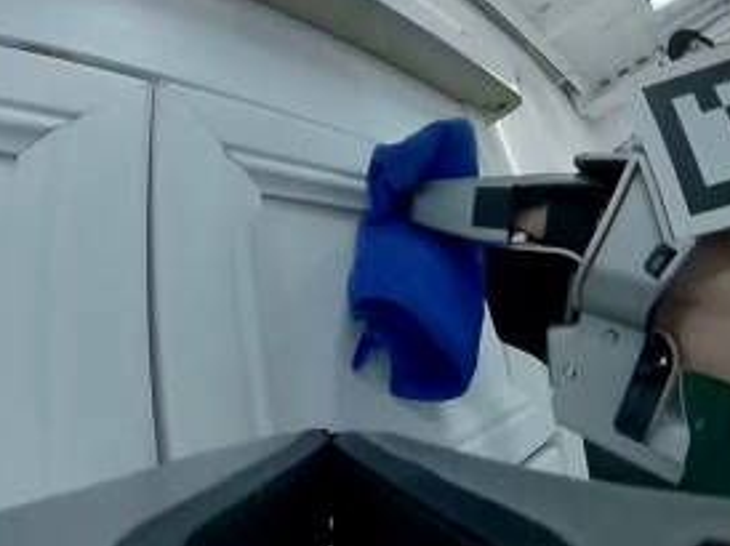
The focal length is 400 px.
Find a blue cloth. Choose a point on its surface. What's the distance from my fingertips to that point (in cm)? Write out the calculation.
Where the fingertips would meet: pixel (356, 426), depth ~ 11.0 cm
Blue cloth: pixel (419, 283), depth ~ 19.1 cm
Forward = object depth - fingertip depth = 19.1 - 11.0 = 8.1 cm
Right of the fingertips ~ 3.6 cm
Down from the fingertips ~ -3.3 cm
Straight-line distance = sqrt(forward**2 + right**2 + down**2) = sqrt(8.1**2 + 3.6**2 + (-3.3)**2) = 9.5 cm
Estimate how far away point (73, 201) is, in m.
0.136
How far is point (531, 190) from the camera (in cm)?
16.2
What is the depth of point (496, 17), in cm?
260.8
